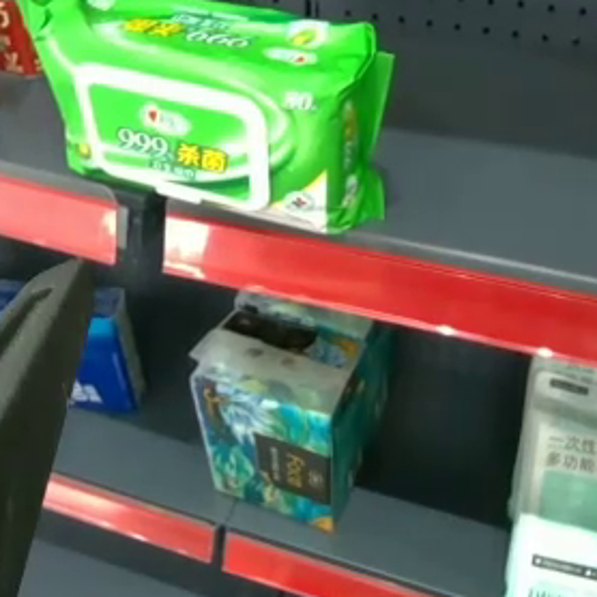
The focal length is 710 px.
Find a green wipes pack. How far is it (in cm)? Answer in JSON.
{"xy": [222, 95], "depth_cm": 35.7}
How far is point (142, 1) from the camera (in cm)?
40.2
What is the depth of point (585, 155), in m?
0.480
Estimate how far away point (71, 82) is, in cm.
38.7
